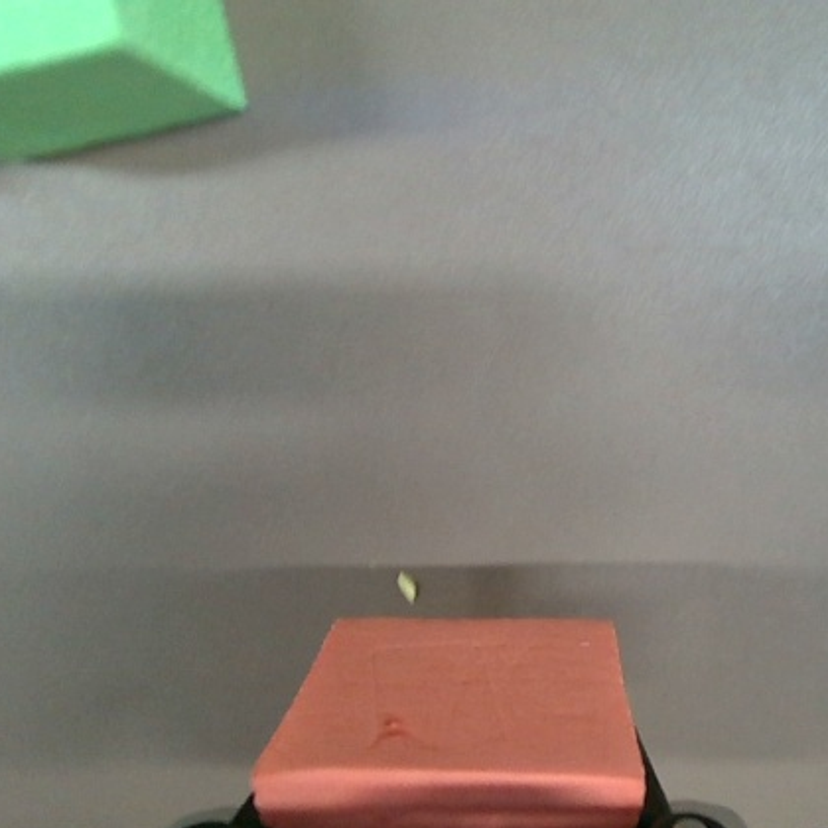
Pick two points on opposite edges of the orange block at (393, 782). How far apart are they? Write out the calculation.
Real span ≈ 6.0 cm
Edge pixels: (253, 782), (643, 782)
Apparent span = 643 − 253 = 390 px
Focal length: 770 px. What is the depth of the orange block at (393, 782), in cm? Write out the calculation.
Distance from the camera = focal length × real span / apparent span = 770 × 6.0 / 390 = 11.8 cm
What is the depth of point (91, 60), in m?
0.135
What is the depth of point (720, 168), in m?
0.189
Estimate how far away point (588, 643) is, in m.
0.158
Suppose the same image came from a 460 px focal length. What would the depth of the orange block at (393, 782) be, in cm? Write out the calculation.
Distance from the camera = focal length × real span / apparent span = 460 × 6.0 / 390 = 7.1 cm
